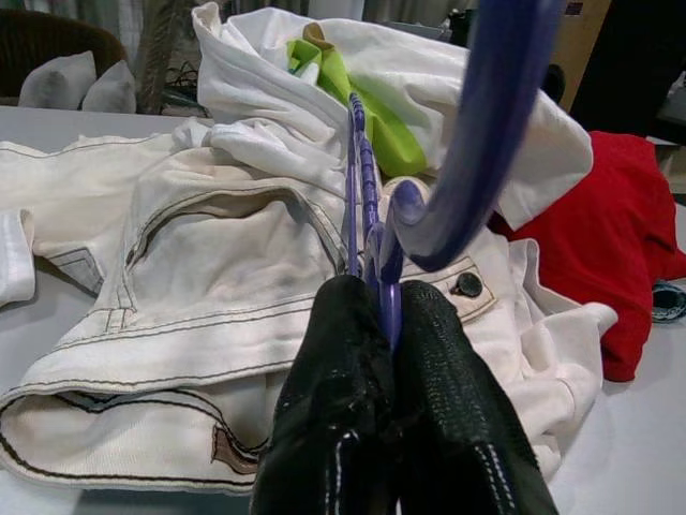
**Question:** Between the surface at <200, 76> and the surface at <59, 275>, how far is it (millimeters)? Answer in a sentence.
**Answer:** The vector from the surface at <59, 275> to the surface at <200, 76> has a length of 184 mm.

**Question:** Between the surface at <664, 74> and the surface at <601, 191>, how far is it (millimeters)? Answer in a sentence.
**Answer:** The vector from the surface at <601, 191> to the surface at <664, 74> has a length of 886 mm.

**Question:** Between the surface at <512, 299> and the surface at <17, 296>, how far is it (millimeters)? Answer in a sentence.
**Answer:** The vector from the surface at <17, 296> to the surface at <512, 299> has a length of 316 mm.

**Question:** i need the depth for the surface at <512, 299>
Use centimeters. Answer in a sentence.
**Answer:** In camera coordinates, the surface at <512, 299> has a depth of 29.0 cm.

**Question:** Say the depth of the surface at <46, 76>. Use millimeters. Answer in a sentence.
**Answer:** Measured from the camera, the surface at <46, 76> is 1151 mm away.

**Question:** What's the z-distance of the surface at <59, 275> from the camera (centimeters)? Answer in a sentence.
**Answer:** The camera sees the surface at <59, 275> at a depth of 29.5 cm.

